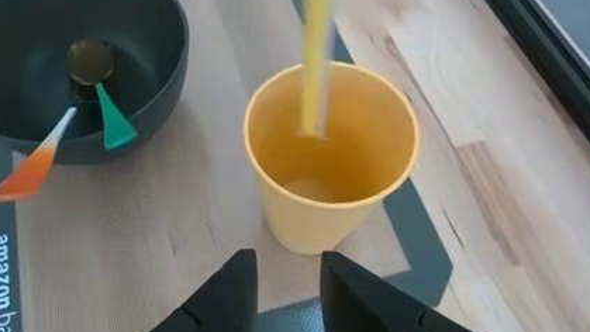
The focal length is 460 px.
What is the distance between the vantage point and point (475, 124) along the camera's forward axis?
0.352 meters

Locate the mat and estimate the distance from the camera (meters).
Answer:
(203, 237), 0.294 meters

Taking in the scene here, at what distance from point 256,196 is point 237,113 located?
0.231ft

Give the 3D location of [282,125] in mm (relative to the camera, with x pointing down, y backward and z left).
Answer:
(-22, -257, 8)

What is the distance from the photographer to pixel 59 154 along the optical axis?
9.54 inches

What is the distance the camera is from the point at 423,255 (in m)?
0.299

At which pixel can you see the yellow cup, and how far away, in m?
(331, 155), 0.287 m

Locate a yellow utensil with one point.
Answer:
(316,28)

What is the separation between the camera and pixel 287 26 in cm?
39.0

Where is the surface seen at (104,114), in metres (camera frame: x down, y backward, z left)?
(-0.028, -0.246, 0.106)

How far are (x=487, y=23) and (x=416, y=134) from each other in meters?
0.239

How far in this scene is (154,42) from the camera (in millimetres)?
325

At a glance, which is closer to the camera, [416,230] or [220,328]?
[220,328]

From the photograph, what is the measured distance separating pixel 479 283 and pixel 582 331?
0.062 m

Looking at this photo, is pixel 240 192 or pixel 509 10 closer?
pixel 240 192

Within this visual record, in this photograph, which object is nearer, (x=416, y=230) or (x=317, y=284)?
(x=317, y=284)

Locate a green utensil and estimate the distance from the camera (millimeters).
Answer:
[111, 121], 237 millimeters

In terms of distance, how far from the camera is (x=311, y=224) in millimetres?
223

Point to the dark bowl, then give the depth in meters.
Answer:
(66, 55), 0.324 meters

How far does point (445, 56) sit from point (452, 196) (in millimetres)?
124

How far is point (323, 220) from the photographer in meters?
0.215

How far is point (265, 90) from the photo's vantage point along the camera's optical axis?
224mm
